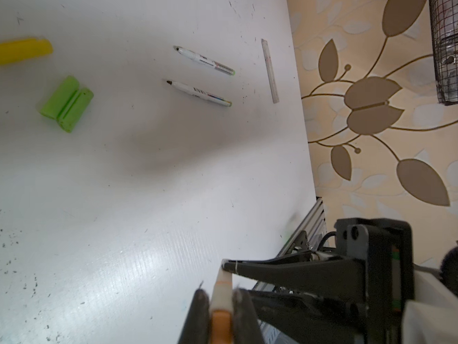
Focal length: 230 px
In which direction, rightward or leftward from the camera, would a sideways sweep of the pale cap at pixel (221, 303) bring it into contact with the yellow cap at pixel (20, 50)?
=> leftward
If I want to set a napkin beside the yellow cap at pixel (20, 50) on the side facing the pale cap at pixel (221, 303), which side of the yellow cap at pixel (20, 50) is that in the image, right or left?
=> right
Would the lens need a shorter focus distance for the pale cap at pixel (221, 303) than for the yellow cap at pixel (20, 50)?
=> yes
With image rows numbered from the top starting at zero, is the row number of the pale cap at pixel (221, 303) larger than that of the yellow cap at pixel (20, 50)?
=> yes
